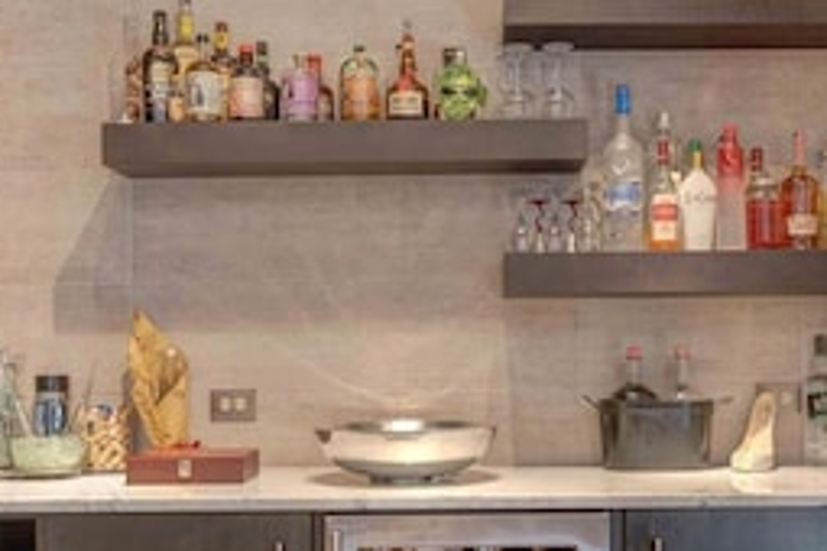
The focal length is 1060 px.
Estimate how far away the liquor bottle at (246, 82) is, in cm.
254.7
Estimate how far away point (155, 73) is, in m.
2.574
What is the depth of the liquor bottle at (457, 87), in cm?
256.4
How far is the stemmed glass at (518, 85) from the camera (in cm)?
270.7
